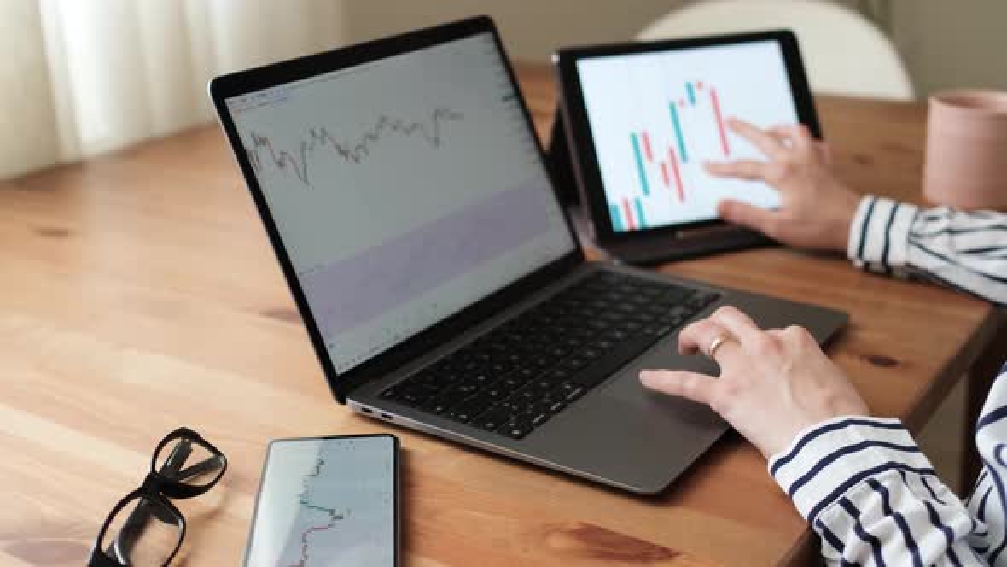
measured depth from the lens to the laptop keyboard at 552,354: 1.102 meters
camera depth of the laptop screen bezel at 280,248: 1.044 meters
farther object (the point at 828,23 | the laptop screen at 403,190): the point at 828,23
